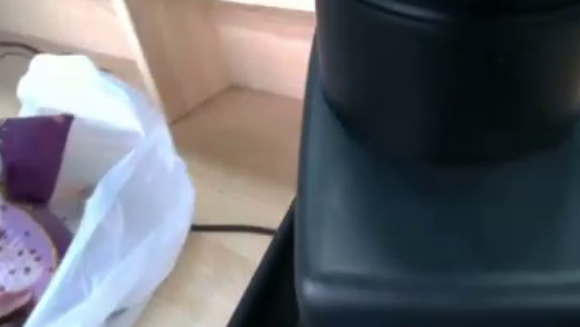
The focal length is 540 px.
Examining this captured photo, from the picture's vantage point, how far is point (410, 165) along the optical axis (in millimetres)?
61

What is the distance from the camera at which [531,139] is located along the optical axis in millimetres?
58

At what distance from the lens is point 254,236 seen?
0.452 metres

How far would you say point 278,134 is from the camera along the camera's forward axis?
584 mm

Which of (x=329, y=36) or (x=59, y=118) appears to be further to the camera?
(x=59, y=118)

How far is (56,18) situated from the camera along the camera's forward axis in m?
0.929

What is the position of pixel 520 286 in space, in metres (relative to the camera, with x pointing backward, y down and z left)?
(-0.052, 0.013, -0.024)

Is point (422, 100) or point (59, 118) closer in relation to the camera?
point (422, 100)

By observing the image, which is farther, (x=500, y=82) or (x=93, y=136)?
(x=93, y=136)

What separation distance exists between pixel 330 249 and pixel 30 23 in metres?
1.060

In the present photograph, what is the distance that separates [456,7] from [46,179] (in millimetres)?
507

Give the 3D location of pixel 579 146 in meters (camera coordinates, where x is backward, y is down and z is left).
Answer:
(-0.060, -0.002, -0.035)

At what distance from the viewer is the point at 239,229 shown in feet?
1.515

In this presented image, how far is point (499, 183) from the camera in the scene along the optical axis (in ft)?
0.192

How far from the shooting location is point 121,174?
406mm

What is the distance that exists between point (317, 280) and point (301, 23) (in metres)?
0.544

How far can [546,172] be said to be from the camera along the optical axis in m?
0.059

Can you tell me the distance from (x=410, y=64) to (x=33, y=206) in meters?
0.448

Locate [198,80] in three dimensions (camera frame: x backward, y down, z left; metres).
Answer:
(-0.673, -0.096, 0.105)

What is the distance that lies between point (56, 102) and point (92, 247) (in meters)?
0.186

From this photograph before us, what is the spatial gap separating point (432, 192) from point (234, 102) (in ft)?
2.031
